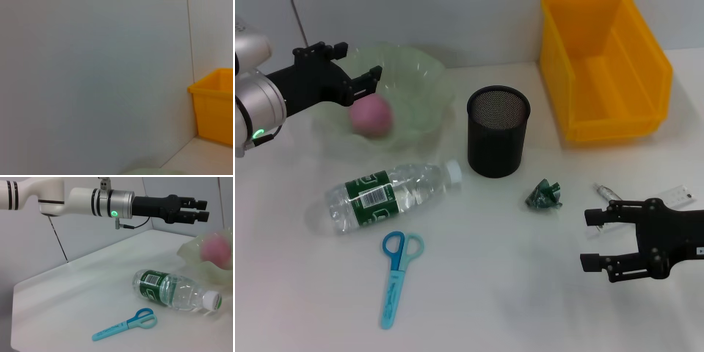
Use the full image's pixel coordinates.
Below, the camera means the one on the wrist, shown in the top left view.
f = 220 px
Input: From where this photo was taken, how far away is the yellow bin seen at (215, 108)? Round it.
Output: ~43 cm.
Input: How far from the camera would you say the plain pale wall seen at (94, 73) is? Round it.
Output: ~29 cm.
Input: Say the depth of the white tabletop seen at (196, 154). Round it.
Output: ~44 cm.
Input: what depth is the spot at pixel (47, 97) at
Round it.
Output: ~26 cm.
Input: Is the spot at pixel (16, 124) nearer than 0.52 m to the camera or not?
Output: Yes.
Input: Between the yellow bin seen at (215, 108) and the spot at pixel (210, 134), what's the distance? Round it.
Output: ~7 cm.
